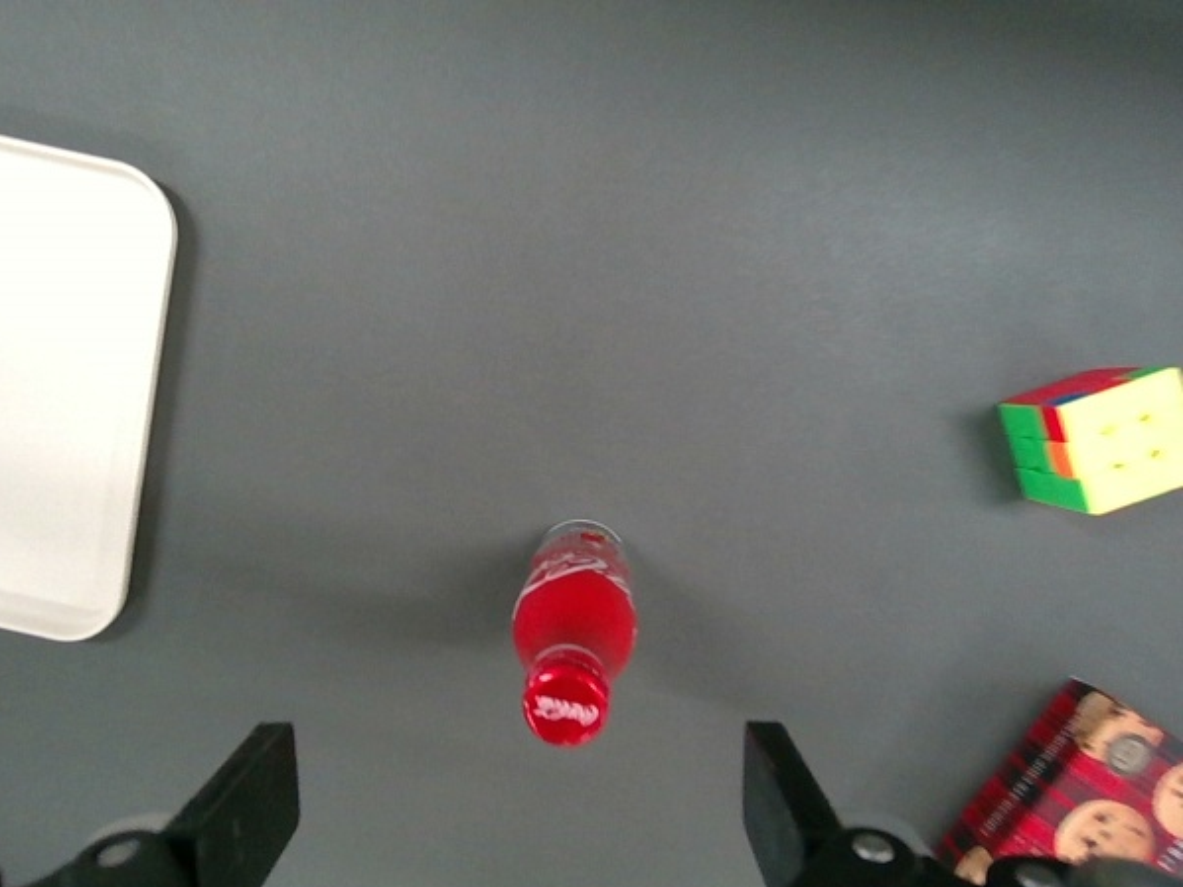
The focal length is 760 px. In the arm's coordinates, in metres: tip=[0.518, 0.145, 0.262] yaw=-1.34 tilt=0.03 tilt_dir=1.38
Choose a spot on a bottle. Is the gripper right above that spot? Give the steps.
Bottle: at (571, 633)
Spot straight below the gripper: (557, 512)
Error right in the picture: about 0.010 m
Error up in the picture: about -0.020 m
Picture right, in the arm's axes = (cos(yaw), sin(yaw)) = (cos(-1.34), sin(-1.34)) = (0.229, -0.973)
Picture up, in the arm's axes = (-sin(yaw), cos(yaw)) = (0.973, 0.229)
Move = error right * picture right + error up * picture up = 0.010 * (0.229, -0.973) + (-0.020) * (0.973, 0.229) = (-0.017, -0.014) m
New position = tip + move = (0.518, 0.145) + (-0.017, -0.014) = (0.501, 0.131) m
Length of the move = sqrt((-0.017)^2 + (-0.014)^2) = 0.022 m
Lined up (within 0.02 m)? 0.022 >= 0.02, so no
